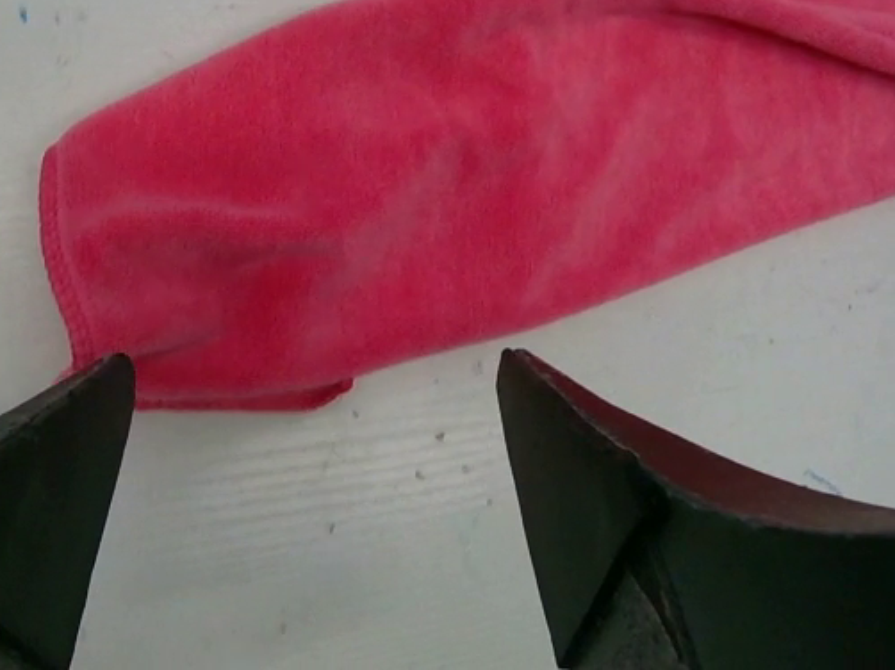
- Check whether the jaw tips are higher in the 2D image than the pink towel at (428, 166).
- no
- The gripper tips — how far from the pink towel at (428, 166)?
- 113 millimetres
